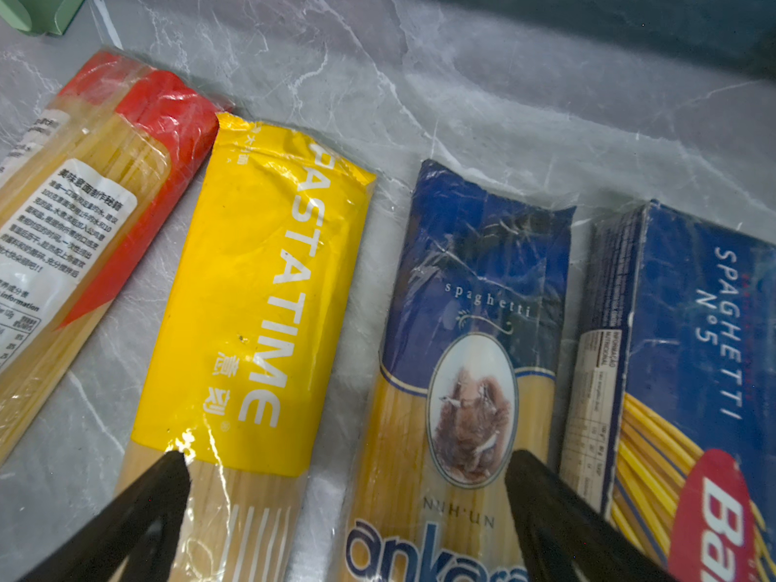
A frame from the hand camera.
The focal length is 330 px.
With pixel x growing to the right, is the dark blue Barilla pack's x-coordinate larger or smaller than the gripper's in the camera image?
larger
For a grab at the centre of this view, which way would the grab be too far relative to the dark blue Barilla pack, right or left?
left
